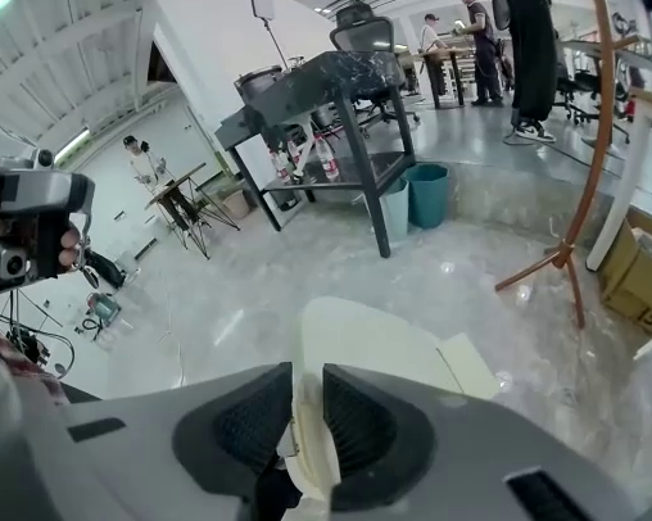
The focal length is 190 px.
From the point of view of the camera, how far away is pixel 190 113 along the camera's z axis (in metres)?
3.743

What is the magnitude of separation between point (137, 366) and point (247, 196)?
2.078m

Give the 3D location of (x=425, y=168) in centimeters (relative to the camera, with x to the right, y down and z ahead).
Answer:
(54.0, -49.6, 95.4)

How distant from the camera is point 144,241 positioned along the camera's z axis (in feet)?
11.439

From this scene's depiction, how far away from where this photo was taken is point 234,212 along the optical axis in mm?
2145

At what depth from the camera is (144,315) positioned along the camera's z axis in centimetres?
143.3

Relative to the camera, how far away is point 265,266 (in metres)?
1.288

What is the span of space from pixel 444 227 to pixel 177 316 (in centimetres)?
191.4

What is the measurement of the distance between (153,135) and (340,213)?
5446mm

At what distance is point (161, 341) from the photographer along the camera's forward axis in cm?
106.8

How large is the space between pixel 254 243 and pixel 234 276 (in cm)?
37.2

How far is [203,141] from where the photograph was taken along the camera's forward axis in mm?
4235

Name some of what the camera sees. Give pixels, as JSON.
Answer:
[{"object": "lid", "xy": [389, 336]}]

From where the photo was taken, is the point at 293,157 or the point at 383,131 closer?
the point at 293,157

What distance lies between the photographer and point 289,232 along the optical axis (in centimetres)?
149.9

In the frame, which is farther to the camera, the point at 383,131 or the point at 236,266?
the point at 383,131

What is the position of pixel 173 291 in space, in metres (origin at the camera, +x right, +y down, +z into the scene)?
(-1.454, 0.288, 1.522)

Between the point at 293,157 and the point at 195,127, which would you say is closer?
the point at 293,157
